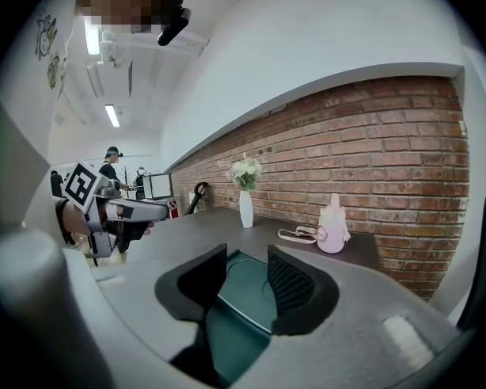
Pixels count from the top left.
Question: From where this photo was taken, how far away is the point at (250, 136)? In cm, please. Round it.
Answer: I'd say 79 cm.

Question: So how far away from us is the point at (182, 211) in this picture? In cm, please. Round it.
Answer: The depth is 266 cm.

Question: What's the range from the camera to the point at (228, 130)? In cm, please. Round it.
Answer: Somewhere near 87 cm.

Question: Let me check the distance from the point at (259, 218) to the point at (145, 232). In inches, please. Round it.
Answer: Straight line: 27 in.

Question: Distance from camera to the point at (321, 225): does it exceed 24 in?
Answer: no

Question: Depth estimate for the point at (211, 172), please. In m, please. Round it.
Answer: Approximately 1.29 m.

